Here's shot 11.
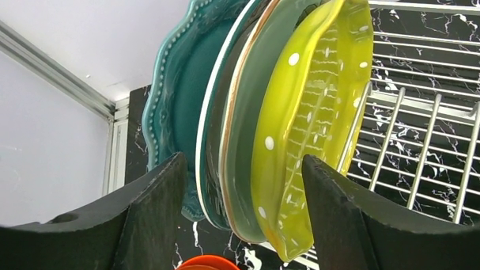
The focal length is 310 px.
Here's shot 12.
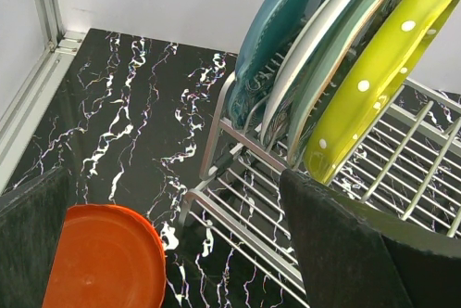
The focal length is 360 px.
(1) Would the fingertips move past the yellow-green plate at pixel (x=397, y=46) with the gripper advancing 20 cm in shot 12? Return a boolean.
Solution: True
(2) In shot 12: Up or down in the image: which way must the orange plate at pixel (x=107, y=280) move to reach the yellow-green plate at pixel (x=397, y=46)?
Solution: Up.
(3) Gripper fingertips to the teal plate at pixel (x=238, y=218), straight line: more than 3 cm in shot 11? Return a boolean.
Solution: True
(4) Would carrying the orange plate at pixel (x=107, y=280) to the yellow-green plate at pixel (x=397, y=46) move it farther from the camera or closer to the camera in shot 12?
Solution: Closer.
